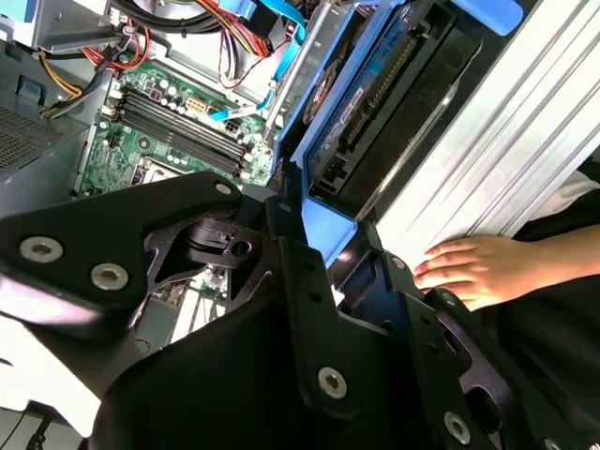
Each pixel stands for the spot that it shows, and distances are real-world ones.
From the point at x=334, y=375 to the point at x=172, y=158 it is 15.1 inches.
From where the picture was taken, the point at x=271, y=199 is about 4.7 inches away.
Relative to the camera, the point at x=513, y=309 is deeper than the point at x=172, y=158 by 12.1 inches.
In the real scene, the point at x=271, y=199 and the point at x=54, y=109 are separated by 14.0 inches, point to point.
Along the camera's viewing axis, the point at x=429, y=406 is 2.8 inches out.
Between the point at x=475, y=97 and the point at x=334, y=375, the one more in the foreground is the point at x=334, y=375.
